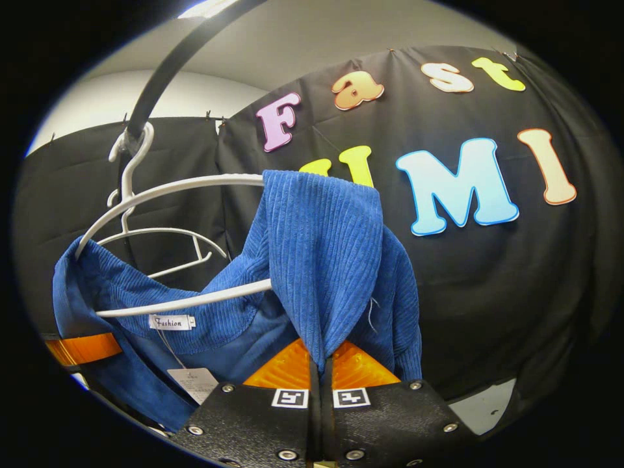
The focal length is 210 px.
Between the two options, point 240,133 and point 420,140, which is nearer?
point 420,140

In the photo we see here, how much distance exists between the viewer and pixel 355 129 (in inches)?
26.04

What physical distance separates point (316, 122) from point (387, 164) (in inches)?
14.81

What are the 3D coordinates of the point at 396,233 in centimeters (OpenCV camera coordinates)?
(26.3, -0.4, 61.4)

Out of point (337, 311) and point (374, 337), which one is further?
point (374, 337)

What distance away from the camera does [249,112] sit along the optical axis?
951mm

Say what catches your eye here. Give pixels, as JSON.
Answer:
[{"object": "bare hanger", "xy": [163, 240]}, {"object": "white hanger", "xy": [175, 304]}]

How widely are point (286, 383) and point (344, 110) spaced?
88.0 cm

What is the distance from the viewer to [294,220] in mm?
113

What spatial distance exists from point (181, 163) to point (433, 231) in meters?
1.23

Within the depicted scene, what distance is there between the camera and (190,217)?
0.92 meters

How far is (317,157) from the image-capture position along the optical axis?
763 mm

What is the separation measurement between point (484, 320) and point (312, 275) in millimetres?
692

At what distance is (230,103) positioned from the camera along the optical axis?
1803 mm

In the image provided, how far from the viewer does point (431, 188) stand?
533 mm

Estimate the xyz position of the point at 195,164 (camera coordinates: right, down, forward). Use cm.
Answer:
(-66.6, -45.2, 98.6)

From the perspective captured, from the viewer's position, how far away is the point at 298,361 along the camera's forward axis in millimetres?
96

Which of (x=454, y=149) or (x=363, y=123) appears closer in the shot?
(x=454, y=149)
